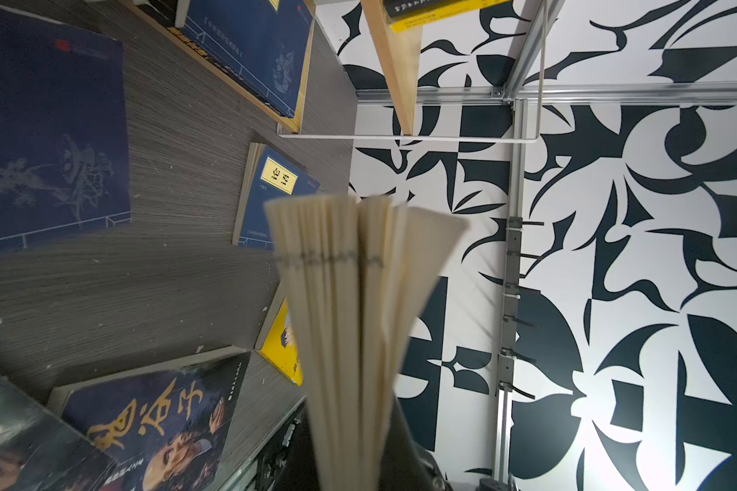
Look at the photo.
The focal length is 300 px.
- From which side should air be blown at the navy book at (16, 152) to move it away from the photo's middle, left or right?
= right
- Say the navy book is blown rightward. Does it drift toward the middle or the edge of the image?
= the middle
